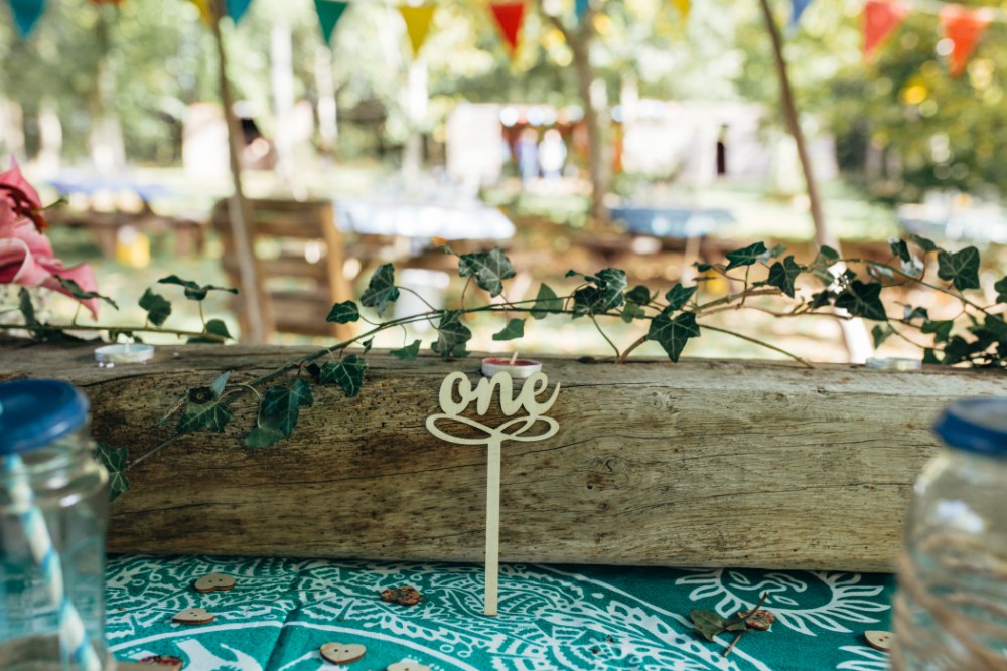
How long is it, the ivy leaf at pixel 194,287 (meters)?
Answer: Around 0.052 m.
